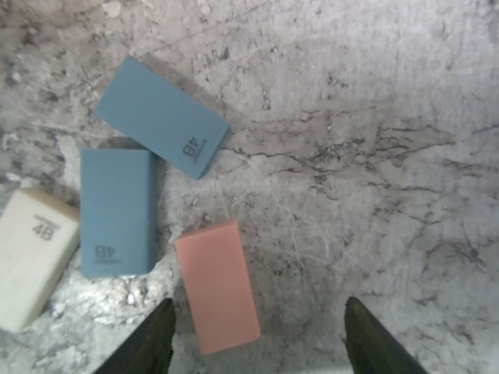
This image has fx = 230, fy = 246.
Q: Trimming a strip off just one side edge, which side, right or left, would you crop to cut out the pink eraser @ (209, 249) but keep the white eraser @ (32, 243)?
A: Right.
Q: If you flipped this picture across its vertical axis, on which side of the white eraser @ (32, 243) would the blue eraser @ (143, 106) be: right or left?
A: Left.
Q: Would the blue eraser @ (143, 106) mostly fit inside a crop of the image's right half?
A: No.
